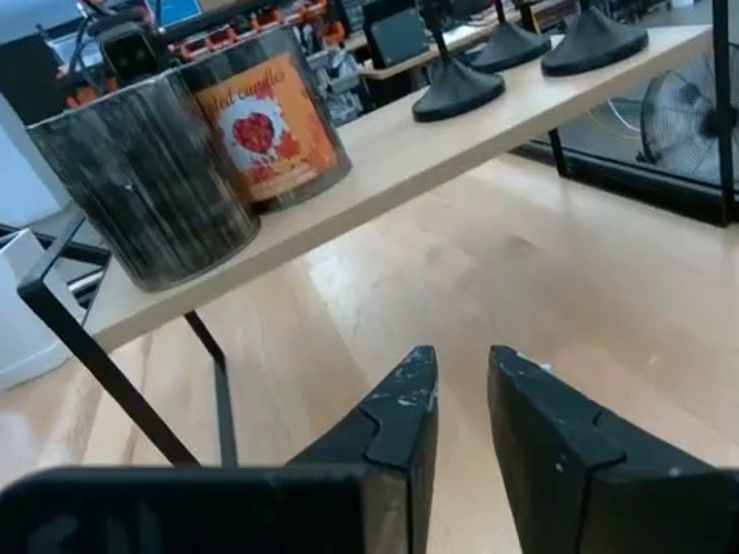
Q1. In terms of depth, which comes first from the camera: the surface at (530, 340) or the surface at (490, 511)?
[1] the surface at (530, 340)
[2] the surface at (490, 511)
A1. 2

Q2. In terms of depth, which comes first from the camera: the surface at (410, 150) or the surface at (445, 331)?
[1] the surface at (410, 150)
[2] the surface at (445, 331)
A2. 1

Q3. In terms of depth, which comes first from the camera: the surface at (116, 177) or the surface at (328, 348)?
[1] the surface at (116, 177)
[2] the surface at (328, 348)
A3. 1

